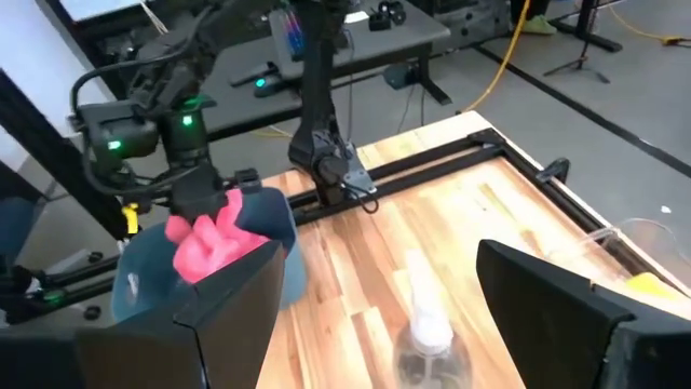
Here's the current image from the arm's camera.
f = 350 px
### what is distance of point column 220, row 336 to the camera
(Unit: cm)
6.5 cm

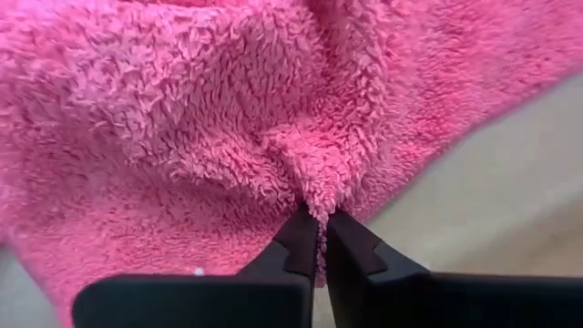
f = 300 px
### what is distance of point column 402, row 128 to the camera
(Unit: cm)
11.3 cm

